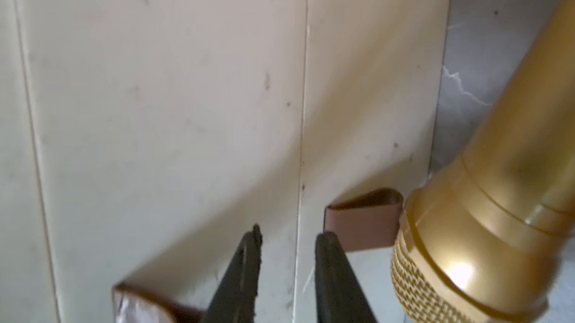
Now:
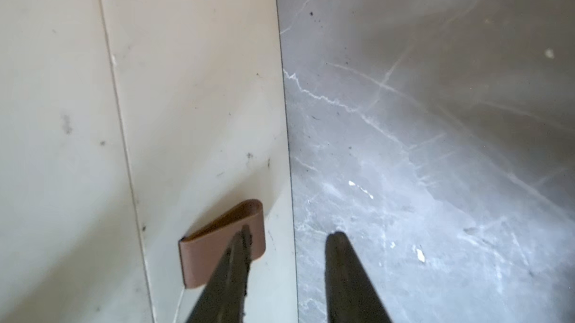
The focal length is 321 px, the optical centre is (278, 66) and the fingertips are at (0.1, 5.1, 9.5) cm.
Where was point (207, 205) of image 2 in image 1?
[353, 182]
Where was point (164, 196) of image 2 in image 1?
[323, 163]
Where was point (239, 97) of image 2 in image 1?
[395, 84]
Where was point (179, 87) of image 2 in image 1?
[347, 61]
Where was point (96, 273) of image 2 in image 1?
[264, 214]
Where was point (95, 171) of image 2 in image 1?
[278, 127]
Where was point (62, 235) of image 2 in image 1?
[247, 174]
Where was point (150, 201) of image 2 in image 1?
[312, 165]
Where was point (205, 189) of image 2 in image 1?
[354, 167]
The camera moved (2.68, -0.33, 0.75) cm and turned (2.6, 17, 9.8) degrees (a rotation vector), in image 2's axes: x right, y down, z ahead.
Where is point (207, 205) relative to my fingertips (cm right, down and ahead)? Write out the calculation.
Match in image 1: (353, 182)
Lens distortion: small
Without the rotation = (353, 182) rotated by (-2.6, -17, -9.8) degrees = (277, 188)
Shift in x = 277 - 207 = 70 px
Pixels from centre = 277 - 278 = -1 px
Depth = (focal length × move right - pixels from centre × move ahead) / shift = (321 × 2.68 - (-1) × 0.75) / 70 = (860.28 - (-0.75)) / 70 = 861.03 / 70 = 12.3 cm
Right of the camera ≈ -2.7 cm
Down from the camera ≈ 5.0 cm
Offset = (right, down, depth) - fingertips = (-2.7, 5.0, 12.3) - (0.1, 5.1, 9.5) = (-2.8, -0.1, 2.8) cm
Is that point where the fingertips would close? no
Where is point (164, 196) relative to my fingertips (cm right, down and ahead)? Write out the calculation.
Match in image 1: (323, 163)
Lens distortion: small
Without the rotation = (323, 163) rotated by (-2.6, -17, -9.8) degrees = (245, 178)
Shift in x = 245 - 164 = 81 px
Pixels from centre = 245 - 278 = -33 px
Depth = (focal length × move right - pixels from centre × move ahead) / shift = (321 × 2.68 - (-33) × 0.75) / 81 = (860.28 - (-24.75)) / 81 = 885.03 / 81 = 10.9 cm
Right of the camera ≈ -3.9 cm
Down from the camera ≈ 4.1 cm
Offset = (right, down, depth) - fingertips = (-3.9, 4.1, 10.9) - (0.1, 5.1, 9.5) = (-4.0, -1.0, 1.4) cm
Is that point where the fingertips would close? no
